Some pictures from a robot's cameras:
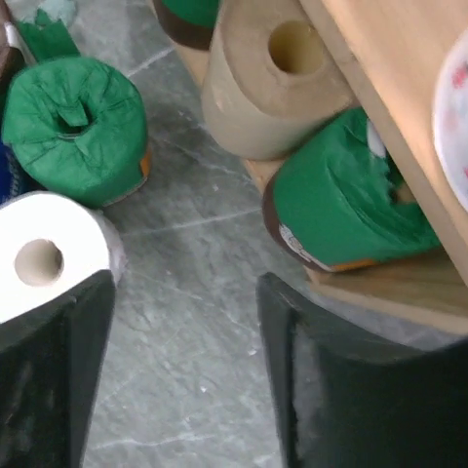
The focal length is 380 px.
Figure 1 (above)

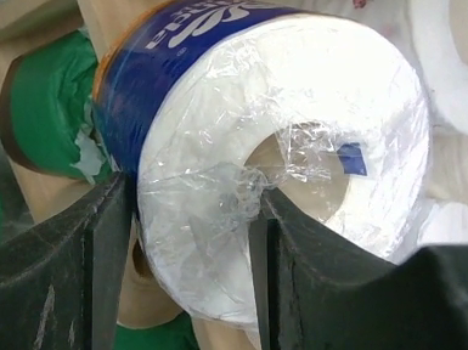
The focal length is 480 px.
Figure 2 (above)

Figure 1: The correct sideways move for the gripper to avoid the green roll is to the right.
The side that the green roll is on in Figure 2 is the left.
